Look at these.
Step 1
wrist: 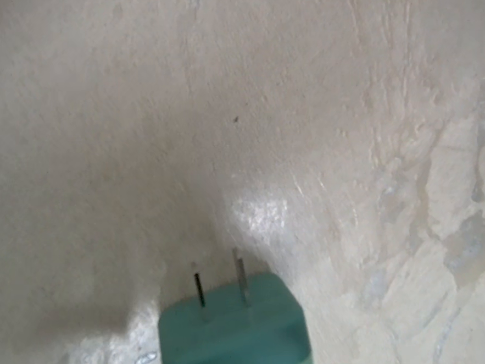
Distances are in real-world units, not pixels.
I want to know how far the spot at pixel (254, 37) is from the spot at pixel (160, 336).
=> roughly 8.8 cm
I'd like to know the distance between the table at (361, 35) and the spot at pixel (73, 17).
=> roughly 8.8 cm
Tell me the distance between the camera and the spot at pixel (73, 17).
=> roughly 9.5 cm
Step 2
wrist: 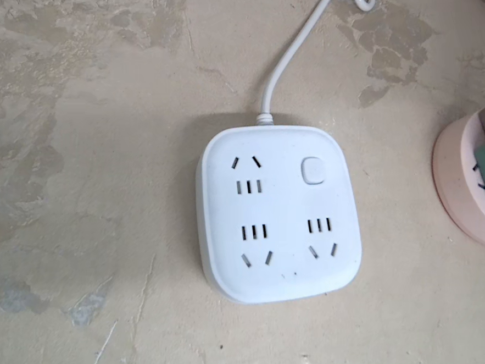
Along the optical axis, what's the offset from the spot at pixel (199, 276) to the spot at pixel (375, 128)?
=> roughly 6.0 cm
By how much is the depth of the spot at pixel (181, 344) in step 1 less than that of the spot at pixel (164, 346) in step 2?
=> 11.4 cm
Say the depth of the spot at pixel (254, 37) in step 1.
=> roughly 10.9 cm
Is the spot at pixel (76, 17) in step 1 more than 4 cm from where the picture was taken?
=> yes
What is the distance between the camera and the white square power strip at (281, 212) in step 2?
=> roughly 22.2 cm
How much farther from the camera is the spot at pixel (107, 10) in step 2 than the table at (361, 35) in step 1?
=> 13.5 cm
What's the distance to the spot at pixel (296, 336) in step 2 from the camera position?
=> roughly 23.9 cm
